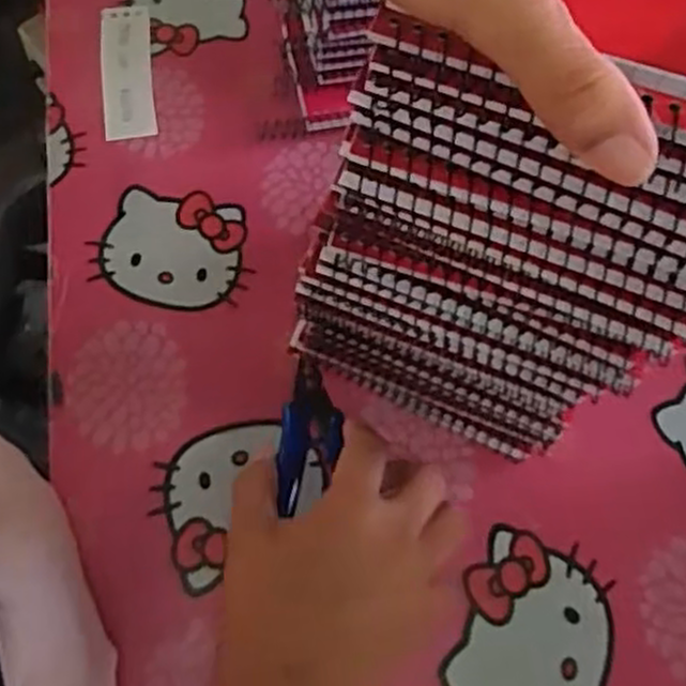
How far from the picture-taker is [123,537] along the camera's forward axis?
422mm

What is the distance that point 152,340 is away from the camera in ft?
1.478

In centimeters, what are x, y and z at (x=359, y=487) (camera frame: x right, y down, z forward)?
(0.5, 5.5, 36.1)

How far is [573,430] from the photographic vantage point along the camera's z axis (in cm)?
45.1

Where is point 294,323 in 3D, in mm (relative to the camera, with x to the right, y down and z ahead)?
(-28, -14, 460)

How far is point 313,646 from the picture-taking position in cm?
32.6

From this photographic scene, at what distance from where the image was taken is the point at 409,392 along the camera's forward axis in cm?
43.5

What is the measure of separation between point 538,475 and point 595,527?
0.035m

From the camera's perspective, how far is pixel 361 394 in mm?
448

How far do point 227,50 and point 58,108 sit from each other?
0.379 ft

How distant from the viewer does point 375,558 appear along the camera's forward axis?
0.344m

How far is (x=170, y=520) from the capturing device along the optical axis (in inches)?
16.68

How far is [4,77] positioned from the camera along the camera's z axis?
1.394 metres

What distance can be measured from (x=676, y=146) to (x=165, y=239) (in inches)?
12.92

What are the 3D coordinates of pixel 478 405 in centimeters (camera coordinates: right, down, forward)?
(6.5, 2.5, 42.0)
